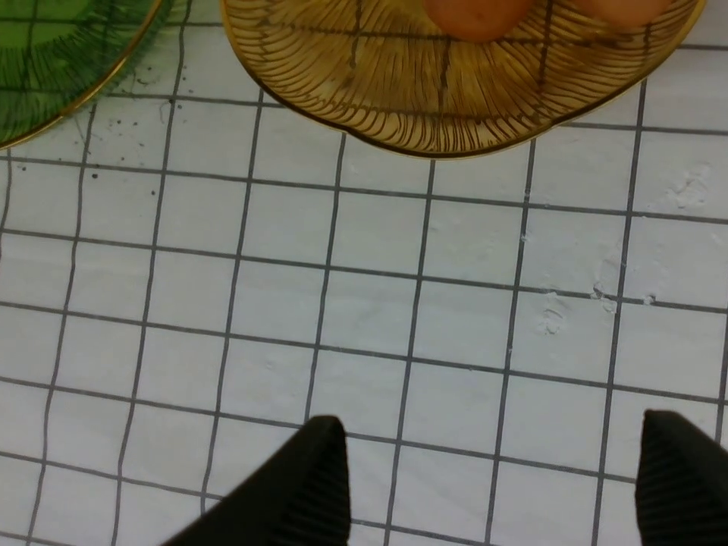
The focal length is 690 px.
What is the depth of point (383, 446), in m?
0.333
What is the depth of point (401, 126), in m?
0.325
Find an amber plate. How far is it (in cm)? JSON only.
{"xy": [437, 97], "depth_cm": 33.6}
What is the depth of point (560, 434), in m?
0.317
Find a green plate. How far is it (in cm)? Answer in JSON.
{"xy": [53, 48], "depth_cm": 38.3}
